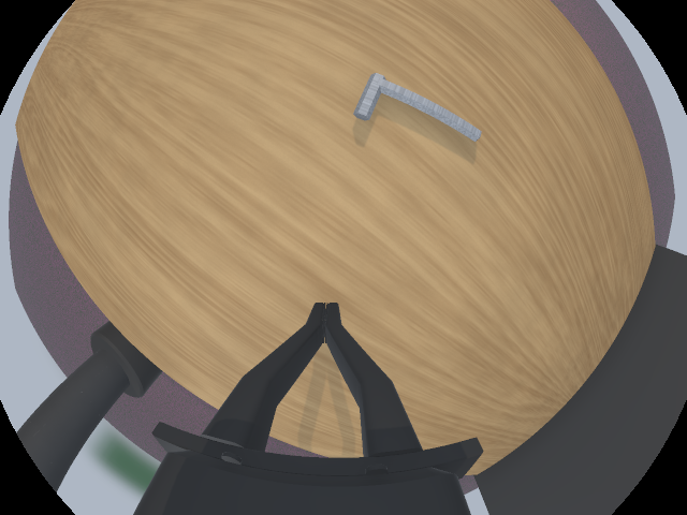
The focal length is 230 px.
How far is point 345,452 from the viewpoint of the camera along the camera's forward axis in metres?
0.19

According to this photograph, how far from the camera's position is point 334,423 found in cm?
17.4

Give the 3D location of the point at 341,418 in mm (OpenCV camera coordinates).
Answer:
(-1, 145, 173)

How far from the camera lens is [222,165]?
11.7 cm

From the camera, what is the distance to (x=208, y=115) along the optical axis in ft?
0.35

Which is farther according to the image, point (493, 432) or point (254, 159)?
point (493, 432)

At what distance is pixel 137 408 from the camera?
49.50 inches

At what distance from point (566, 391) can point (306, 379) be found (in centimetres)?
40.5

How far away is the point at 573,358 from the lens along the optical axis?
17.7cm

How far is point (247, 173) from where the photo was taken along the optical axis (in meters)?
0.12

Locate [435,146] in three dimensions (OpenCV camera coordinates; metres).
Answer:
(0.053, -0.065, 0.117)

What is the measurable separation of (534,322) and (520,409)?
0.516 ft

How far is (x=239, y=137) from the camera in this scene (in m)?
0.11

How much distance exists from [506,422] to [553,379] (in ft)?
0.28

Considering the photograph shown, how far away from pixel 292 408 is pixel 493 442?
30.8 centimetres

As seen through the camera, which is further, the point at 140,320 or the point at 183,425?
the point at 183,425

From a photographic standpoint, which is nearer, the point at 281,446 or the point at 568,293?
the point at 568,293
